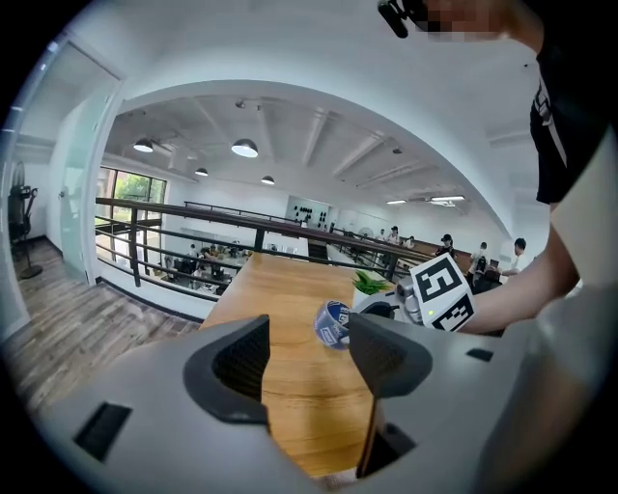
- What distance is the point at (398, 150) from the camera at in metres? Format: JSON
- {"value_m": 2.33}
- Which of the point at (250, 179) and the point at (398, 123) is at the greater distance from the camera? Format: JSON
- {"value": "point at (250, 179)"}
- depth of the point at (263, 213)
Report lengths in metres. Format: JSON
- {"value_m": 6.12}
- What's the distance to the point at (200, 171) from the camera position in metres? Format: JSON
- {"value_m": 4.62}
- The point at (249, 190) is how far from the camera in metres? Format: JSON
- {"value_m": 5.80}
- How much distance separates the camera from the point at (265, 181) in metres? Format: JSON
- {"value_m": 5.15}
